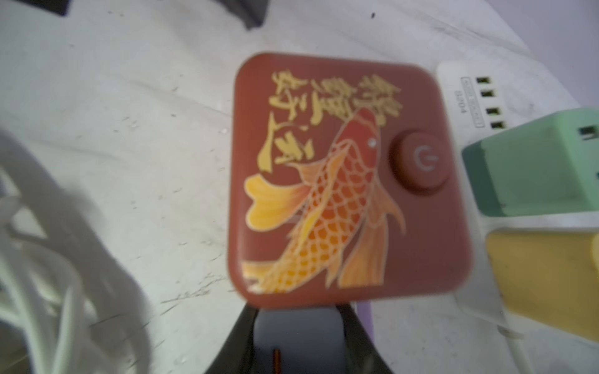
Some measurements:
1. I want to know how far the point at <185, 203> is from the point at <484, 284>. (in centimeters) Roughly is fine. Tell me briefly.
Roughly 18 centimetres in a straight line.
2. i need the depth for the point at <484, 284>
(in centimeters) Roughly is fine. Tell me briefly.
It's about 12 centimetres away.
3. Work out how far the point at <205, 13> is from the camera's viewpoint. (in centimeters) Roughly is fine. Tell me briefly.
Estimated at 15 centimetres.
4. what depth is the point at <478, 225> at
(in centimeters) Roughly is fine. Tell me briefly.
12 centimetres or so.
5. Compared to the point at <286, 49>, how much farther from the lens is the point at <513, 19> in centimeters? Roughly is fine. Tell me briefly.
Something like 6 centimetres.
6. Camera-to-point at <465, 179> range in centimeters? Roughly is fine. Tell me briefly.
It's roughly 13 centimetres from the lens.
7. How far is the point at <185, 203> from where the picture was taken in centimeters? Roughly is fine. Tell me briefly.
Roughly 13 centimetres.
